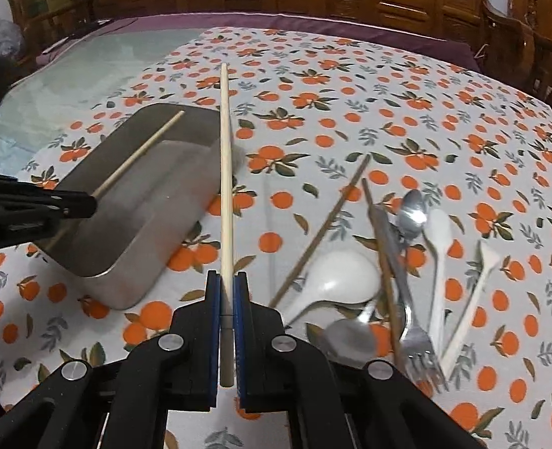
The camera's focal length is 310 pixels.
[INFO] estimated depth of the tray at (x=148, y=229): 20.9 cm
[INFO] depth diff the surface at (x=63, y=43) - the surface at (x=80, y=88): 64.3 cm
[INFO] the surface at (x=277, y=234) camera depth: 26.8 cm
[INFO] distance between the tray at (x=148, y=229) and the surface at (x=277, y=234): 11.0 cm
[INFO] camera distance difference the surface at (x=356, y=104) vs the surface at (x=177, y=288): 16.2 cm
